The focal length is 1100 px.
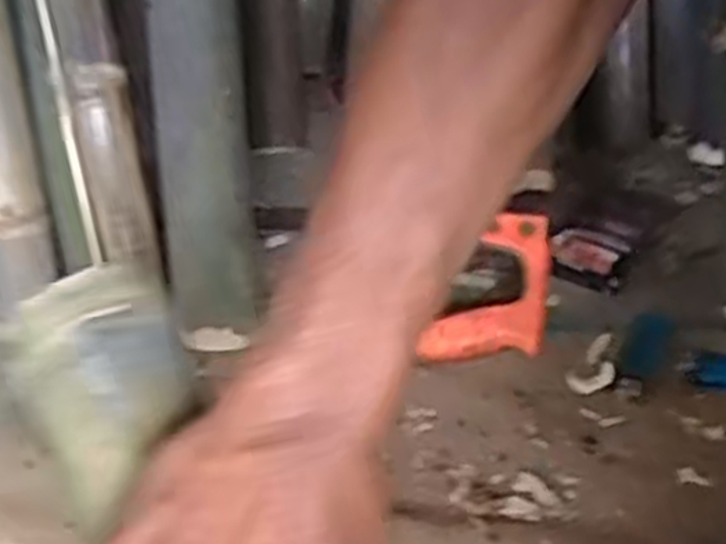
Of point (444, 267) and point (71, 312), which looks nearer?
point (444, 267)

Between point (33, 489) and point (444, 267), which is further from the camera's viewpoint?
point (33, 489)

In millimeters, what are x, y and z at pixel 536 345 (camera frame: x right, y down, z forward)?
(118, 50, 752)

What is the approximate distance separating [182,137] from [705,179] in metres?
0.445

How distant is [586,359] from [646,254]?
0.456ft

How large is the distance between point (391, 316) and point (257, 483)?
6.9cm

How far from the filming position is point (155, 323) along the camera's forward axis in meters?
0.423

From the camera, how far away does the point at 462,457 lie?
69.2cm

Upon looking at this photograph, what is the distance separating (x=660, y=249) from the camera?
86.0 cm

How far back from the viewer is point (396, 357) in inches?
14.15

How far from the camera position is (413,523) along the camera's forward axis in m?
0.636

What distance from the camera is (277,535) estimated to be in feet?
1.132

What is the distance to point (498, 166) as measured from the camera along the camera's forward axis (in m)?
0.371

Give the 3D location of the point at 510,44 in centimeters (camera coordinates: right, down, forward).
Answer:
(4.8, -7.4, 35.9)

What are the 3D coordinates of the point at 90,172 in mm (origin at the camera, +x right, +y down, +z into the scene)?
(-185, -68, 750)

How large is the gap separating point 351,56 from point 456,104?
0.762m

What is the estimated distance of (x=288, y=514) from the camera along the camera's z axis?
348 millimetres

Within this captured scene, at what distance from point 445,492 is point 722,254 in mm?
303

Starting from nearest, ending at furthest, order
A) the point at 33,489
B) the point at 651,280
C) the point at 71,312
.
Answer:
the point at 71,312, the point at 33,489, the point at 651,280

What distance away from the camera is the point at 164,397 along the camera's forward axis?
403mm

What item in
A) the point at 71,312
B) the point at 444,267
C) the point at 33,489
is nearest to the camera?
the point at 444,267

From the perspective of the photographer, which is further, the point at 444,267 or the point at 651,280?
the point at 651,280

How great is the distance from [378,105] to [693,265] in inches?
21.38
